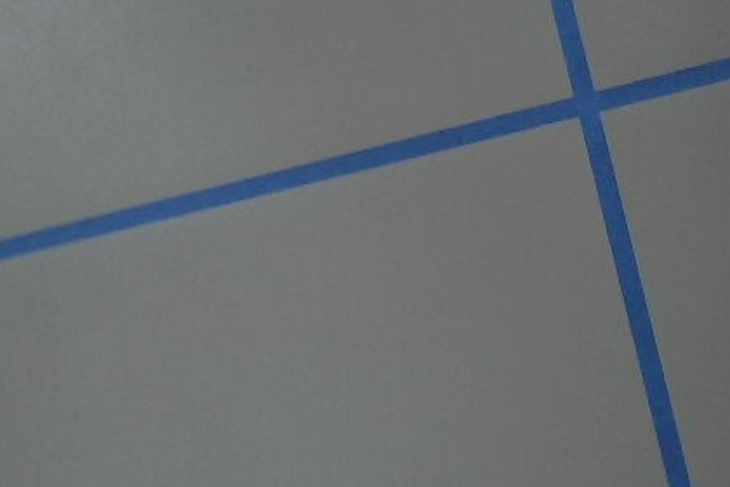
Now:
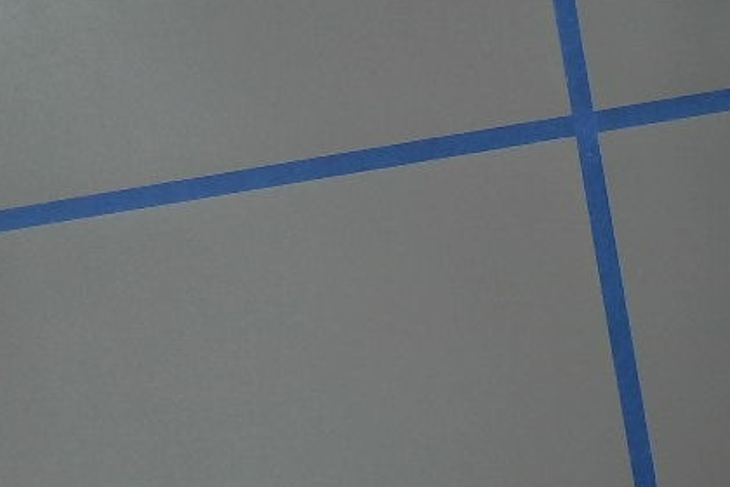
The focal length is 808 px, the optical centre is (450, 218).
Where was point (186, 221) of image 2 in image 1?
[212, 229]
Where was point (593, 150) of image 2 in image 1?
[597, 129]
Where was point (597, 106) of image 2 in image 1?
[597, 87]
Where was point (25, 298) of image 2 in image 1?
[66, 313]
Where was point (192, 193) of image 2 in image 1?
[214, 202]
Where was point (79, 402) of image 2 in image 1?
[124, 408]
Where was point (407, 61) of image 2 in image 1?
[410, 58]
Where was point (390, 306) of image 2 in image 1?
[411, 296]
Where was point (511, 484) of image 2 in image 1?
[542, 460]
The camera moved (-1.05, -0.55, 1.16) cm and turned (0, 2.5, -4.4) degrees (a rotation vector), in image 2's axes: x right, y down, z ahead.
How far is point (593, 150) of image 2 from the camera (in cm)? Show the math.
Same point in image 1: (597, 129)
Lens distortion: small
Without the rotation = (597, 129) rotated by (0, -2.5, 4.4) degrees = (567, 140)
Disparity in x = 567 − 593 = -26 px
Pixels from centre = 567 − 450 = 117 px
Depth = (focal length × move right − pixels from centre × move ahead) / disparity = (808 × (-1.05) − 117 × 1.16) / (-26) = (-848.4 − 135.72) / (-26) = -984.12 / (-26) = 37.9 cm
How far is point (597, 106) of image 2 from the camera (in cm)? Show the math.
Same point in image 1: (597, 87)
Lens distortion: small
Without the rotation = (597, 87) rotated by (0, -2.5, 4.4) degrees = (570, 98)
Disparity in x = 570 − 597 = -27 px
Pixels from centre = 570 − 450 = 120 px
Depth = (focal length × move right − pixels from centre × move ahead) / disparity = (808 × (-1.05) − 120 × 1.16) / (-27) = (-848.4 − 139.2) / (-27) = -987.6 / (-27) = 36.6 cm
